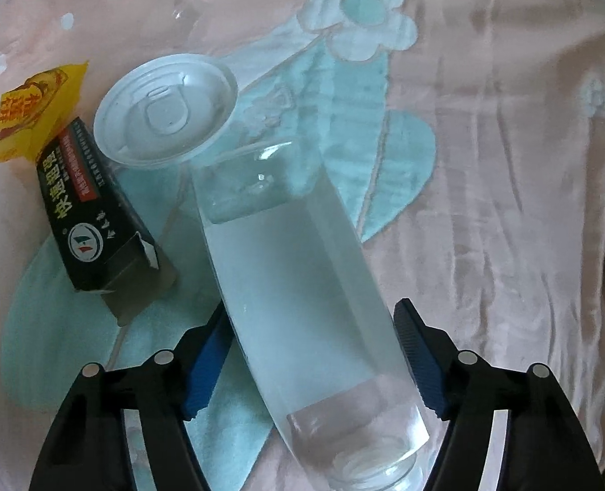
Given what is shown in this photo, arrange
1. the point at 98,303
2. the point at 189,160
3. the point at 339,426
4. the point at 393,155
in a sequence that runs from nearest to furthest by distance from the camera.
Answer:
the point at 339,426 → the point at 98,303 → the point at 189,160 → the point at 393,155

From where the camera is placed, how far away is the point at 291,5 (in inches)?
6.58

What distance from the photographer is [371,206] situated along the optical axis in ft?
0.50

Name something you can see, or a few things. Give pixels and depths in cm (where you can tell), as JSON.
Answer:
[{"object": "clear bottle", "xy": [301, 283]}, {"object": "lid", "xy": [164, 111], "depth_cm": 14.5}, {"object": "pink blanket", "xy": [492, 167], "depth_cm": 17.9}]

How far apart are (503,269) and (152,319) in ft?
0.71

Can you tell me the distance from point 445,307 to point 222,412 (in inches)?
5.16

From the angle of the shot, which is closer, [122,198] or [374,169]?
[122,198]

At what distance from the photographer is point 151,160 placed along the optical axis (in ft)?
0.43

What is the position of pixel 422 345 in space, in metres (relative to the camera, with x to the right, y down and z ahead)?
(0.041, 0.036, 0.085)

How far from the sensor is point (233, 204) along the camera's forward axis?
11.8 centimetres

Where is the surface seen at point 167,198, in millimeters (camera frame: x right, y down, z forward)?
(-74, -25, 135)

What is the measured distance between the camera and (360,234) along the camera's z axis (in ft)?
0.48

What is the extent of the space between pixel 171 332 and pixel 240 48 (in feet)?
0.70

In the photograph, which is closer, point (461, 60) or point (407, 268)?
point (407, 268)

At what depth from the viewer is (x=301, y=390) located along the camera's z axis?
0.10 metres

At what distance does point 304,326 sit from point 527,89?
0.900 ft

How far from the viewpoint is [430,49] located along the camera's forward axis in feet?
0.57

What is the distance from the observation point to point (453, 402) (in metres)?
0.06
